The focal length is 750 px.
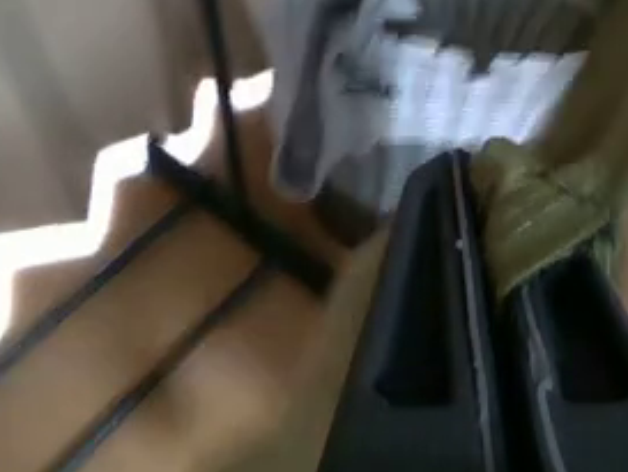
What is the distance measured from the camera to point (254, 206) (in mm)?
1125

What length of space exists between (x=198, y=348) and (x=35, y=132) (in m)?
0.338

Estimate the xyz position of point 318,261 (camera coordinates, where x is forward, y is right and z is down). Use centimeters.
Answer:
(107.9, 0.8, 3.4)

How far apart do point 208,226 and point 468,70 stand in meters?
0.524

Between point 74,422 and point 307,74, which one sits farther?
point 74,422

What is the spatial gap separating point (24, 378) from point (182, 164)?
363 mm

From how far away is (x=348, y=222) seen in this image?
1023 millimetres

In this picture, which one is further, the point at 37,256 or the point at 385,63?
the point at 37,256

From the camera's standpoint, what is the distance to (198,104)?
3.819ft

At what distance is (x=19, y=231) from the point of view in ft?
3.399

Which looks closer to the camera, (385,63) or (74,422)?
(385,63)

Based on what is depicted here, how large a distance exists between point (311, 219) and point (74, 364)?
367 mm

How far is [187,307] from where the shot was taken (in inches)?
41.77

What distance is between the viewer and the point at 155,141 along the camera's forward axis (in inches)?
45.49

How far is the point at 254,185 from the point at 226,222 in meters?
0.071

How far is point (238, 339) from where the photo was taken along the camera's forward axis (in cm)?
103.8

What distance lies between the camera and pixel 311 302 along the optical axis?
1068 millimetres

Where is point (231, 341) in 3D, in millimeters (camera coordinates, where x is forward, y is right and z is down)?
(1036, -108, 139)

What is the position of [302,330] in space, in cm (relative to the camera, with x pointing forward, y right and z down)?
(105.2, -1.4, 12.7)

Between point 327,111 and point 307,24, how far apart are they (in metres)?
0.080

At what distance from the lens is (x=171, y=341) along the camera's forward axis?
103.7 centimetres
